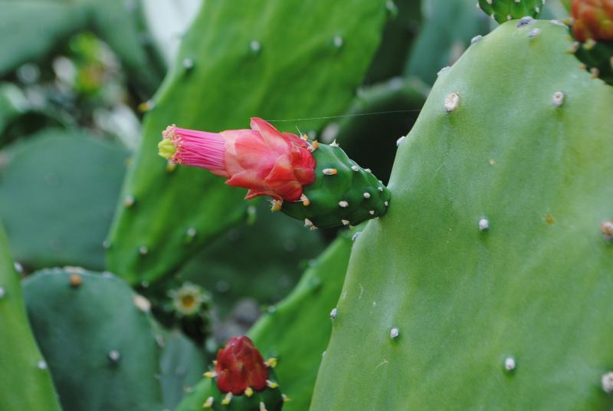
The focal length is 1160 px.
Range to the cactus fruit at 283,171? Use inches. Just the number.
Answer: 11.8
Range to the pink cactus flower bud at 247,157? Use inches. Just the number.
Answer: 11.7
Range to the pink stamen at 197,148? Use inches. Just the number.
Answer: 11.5
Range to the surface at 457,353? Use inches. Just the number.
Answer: 12.4
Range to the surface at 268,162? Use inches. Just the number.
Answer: 11.8
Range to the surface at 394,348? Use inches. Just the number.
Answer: 12.8
